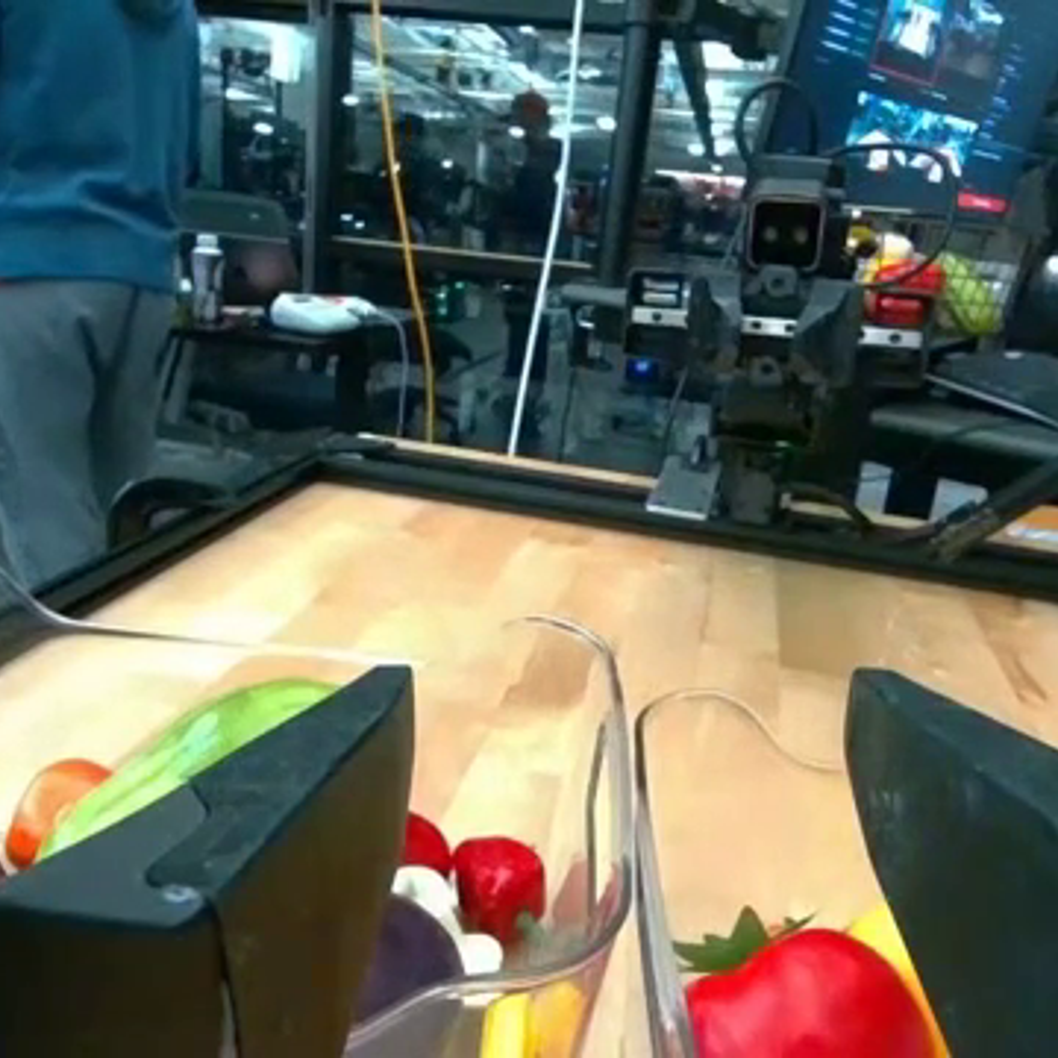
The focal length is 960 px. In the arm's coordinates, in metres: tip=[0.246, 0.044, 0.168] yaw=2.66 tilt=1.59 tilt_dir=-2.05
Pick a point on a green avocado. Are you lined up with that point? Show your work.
Green avocado: pixel (189, 739)
Where the gripper would land, going straight down: below the picture
Error right in the picture ≈ -0.105 m
Error up in the picture ≈ 0.141 m
Picture right, in the arm's axes = (cos(yaw), sin(yaw)) = (cos(2.66), sin(2.66)) = (-0.886, 0.463)
Picture up, in the arm's axes = (-sin(yaw), cos(yaw)) = (-0.463, -0.886)
Move = error right × picture right + error up × picture up = -0.105 × (-0.886, 0.463) + 0.141 × (-0.463, -0.886) = (0.028, -0.174) m
Target = tip + move = (0.246, 0.044) + (0.028, -0.174) = (0.274, -0.130) m
Length of the move = √(0.028² + (-0.174)²) = 0.176 m
Lined up (within 0.02 m)? 0.176 ≥ 0.02, so no
